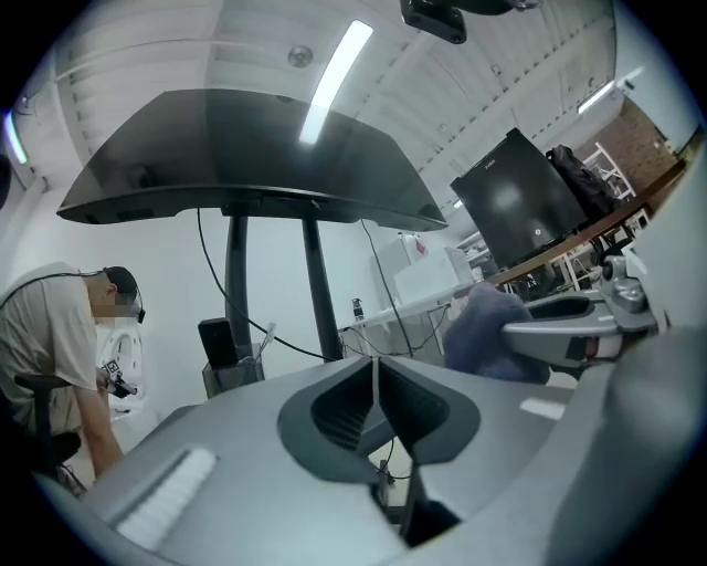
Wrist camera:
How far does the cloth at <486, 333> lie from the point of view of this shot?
Around 12.0 centimeters.

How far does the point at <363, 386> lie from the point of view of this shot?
Around 9.2 centimeters.

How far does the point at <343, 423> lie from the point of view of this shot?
Around 7.2 centimeters.

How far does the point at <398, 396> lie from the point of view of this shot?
Around 8.3 centimeters.

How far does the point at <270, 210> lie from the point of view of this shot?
Around 26.9 centimeters.

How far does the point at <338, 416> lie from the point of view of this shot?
Around 7.1 centimeters.

